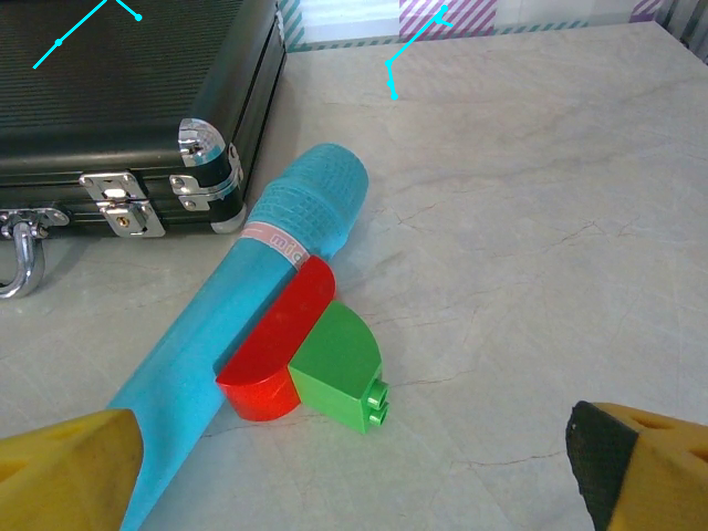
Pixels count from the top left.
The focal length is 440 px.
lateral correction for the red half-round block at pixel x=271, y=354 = left
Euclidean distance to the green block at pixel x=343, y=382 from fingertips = 2.0 in
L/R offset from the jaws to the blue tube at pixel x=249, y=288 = left 1.6 in
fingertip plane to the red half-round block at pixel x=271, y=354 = 2.2 in
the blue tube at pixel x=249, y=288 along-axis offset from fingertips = 3.1 in
